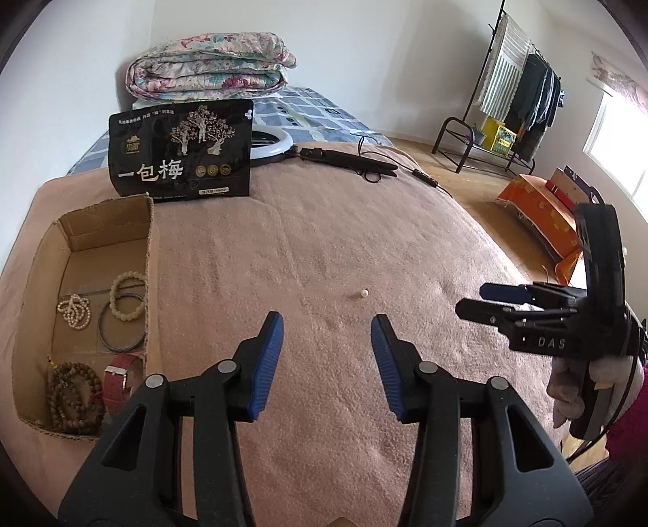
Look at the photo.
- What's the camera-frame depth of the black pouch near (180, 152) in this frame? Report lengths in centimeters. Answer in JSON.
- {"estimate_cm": 29.8}
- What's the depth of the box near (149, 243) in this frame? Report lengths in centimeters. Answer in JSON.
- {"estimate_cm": 19.2}
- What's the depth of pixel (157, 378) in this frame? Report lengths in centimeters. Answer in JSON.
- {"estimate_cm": 6.6}
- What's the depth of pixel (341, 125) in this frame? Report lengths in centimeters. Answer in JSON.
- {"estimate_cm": 79.1}
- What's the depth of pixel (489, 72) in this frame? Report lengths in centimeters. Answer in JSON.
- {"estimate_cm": 115.4}
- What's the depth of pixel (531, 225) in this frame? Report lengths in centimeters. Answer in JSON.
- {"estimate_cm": 122.6}
